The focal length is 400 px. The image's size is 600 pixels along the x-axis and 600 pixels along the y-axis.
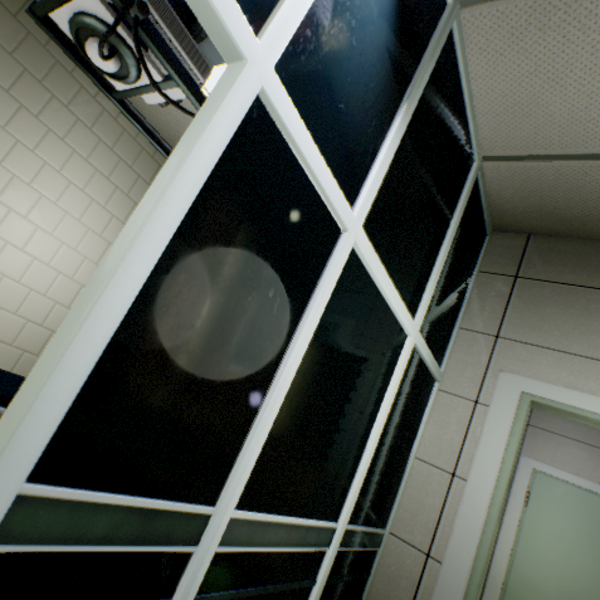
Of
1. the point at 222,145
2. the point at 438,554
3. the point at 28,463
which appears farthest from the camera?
the point at 438,554

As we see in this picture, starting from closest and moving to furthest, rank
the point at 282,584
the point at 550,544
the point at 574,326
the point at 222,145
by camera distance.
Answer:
the point at 222,145
the point at 282,584
the point at 574,326
the point at 550,544

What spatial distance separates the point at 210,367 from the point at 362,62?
1.15 m

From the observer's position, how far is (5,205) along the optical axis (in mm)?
3141

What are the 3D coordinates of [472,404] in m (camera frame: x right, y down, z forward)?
(1.14, 0.69, 2.76)

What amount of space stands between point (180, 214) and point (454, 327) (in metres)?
2.58

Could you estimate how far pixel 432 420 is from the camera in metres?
2.82

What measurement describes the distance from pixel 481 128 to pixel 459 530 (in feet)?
7.81

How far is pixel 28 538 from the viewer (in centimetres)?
77

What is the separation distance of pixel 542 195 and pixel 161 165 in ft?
11.5

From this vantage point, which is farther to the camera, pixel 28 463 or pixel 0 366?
pixel 0 366

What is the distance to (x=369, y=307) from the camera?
1814 millimetres

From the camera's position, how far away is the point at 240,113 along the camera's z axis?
0.97 m

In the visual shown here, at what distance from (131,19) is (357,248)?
1567 mm

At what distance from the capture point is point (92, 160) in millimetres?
3621

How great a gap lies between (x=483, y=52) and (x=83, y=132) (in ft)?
10.6

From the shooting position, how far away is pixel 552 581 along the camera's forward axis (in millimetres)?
4567

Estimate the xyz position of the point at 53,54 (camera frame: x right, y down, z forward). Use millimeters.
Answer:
(-2053, -2040, 3204)

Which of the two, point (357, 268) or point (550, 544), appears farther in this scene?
point (550, 544)

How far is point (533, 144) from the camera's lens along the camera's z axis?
7.88 feet

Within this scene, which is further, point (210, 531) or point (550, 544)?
point (550, 544)

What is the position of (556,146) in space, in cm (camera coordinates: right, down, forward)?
(145, -87, 236)

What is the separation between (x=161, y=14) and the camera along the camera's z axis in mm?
2049
